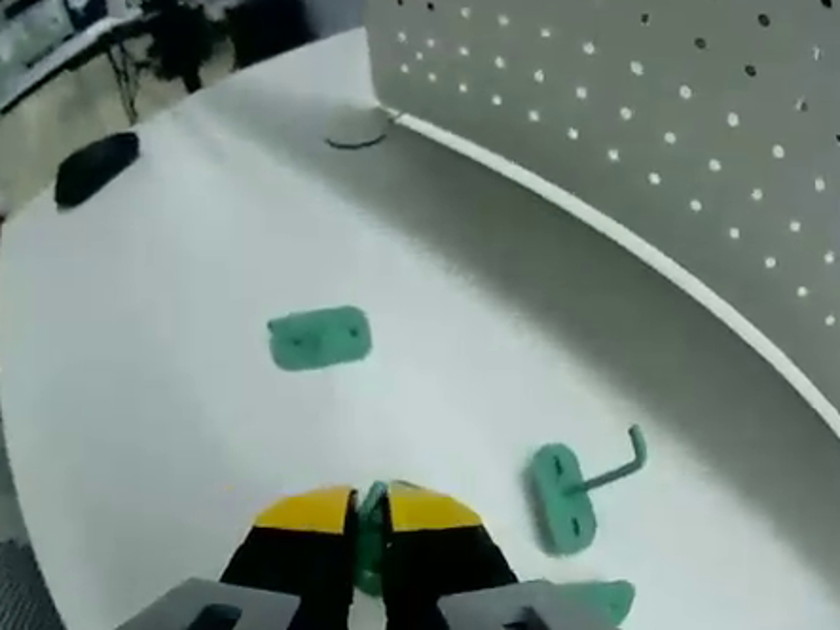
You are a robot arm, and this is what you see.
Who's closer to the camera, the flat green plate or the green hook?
green hook

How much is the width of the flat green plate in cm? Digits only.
2.5

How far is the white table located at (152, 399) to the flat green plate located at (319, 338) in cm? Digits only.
9.0

